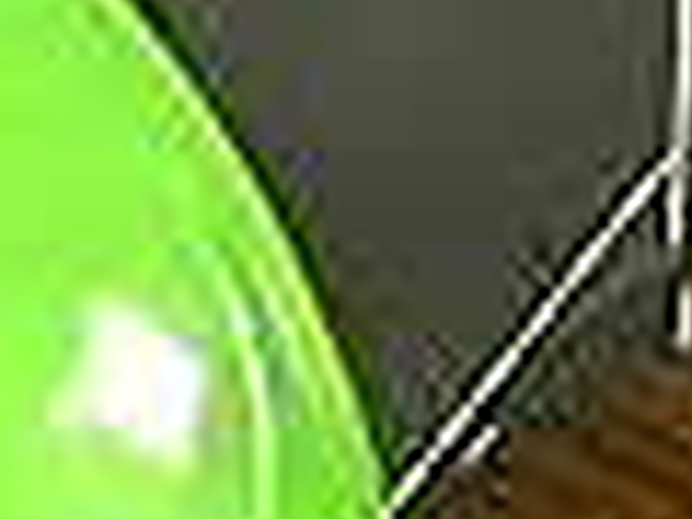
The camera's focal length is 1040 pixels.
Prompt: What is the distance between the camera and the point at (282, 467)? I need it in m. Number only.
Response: 0.140

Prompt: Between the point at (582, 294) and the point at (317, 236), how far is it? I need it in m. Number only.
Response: 0.106

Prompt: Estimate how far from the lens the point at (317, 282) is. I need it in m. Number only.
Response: 0.413

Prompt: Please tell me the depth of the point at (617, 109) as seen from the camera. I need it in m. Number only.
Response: 0.416

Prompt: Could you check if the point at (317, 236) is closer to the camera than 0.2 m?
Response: no

